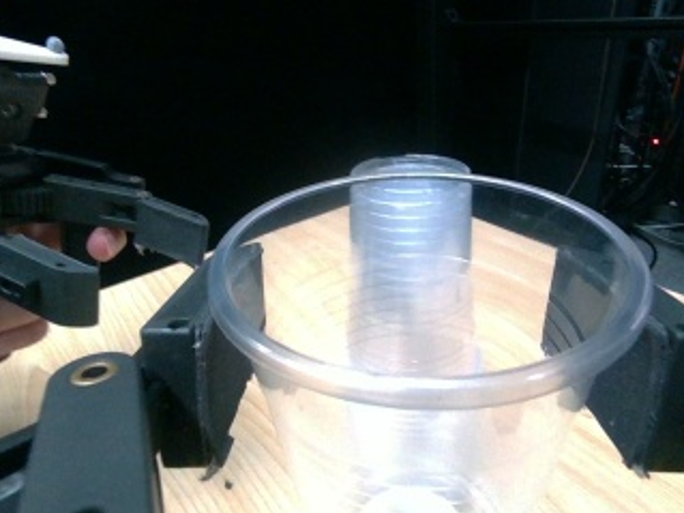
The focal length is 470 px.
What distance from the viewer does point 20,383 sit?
14.78 inches

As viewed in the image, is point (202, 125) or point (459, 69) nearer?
point (202, 125)

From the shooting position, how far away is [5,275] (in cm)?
16.7

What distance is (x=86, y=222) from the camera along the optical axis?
23.5 cm

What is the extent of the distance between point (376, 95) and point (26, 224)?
3.956 feet

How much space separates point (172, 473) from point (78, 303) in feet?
0.557

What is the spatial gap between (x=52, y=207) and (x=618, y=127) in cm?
170.7

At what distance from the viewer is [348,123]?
4.244 ft

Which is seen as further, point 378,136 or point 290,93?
point 378,136

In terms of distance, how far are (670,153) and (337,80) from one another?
129.8 centimetres

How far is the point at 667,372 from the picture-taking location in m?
0.066

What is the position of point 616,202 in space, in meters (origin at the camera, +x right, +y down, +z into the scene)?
(0.962, -0.188, 1.588)

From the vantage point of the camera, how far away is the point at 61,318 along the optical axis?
167 millimetres

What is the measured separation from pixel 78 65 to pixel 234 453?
815mm

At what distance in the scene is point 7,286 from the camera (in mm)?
169

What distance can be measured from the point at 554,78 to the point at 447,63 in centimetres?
31.4

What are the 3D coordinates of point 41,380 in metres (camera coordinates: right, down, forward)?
(-0.236, 0.098, 0.374)

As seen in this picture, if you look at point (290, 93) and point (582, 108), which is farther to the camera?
point (582, 108)

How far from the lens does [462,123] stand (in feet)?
4.974

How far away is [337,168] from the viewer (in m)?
1.316

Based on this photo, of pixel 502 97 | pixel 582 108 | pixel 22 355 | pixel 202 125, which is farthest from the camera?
pixel 502 97

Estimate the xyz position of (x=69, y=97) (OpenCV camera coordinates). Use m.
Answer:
(-0.483, -0.283, 0.843)

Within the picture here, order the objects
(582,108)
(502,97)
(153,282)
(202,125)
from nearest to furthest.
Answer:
(153,282) < (202,125) < (582,108) < (502,97)
